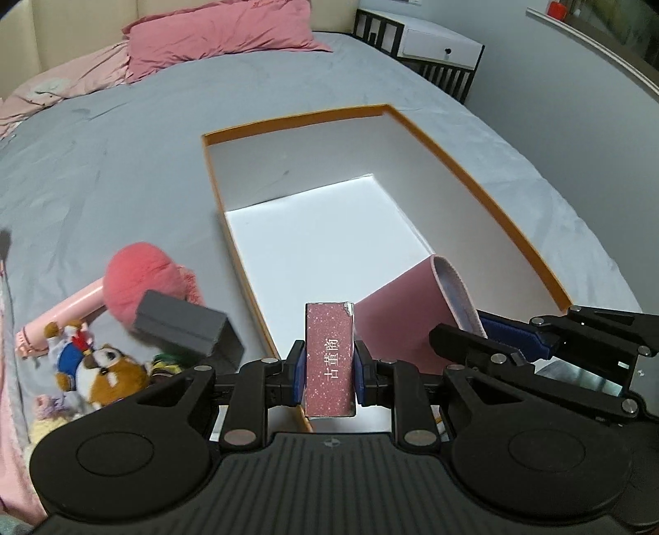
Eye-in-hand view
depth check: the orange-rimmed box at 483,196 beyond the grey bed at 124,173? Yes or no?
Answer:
no
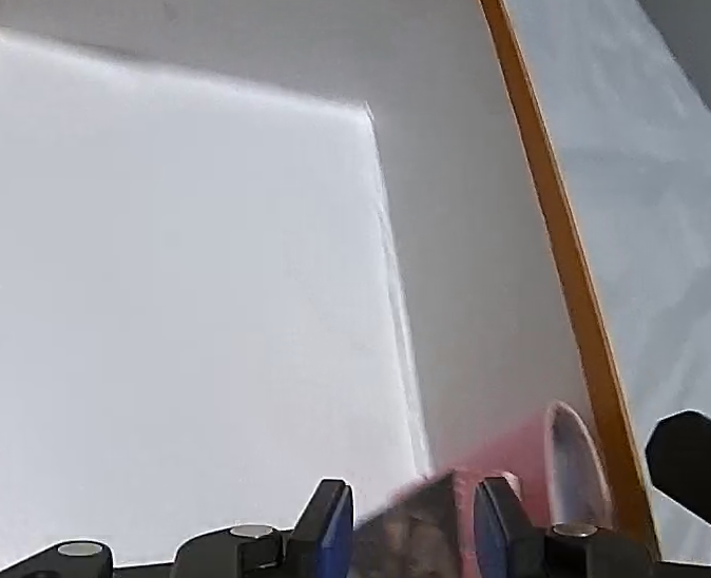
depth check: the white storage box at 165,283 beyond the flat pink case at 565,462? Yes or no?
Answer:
yes
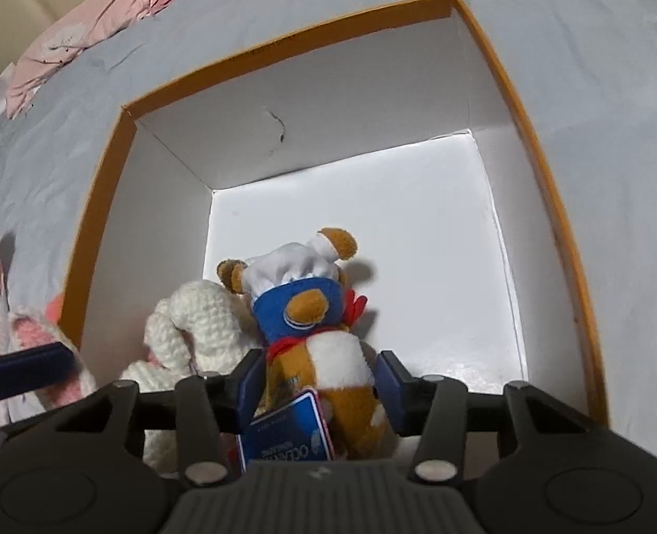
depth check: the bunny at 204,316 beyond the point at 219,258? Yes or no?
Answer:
no
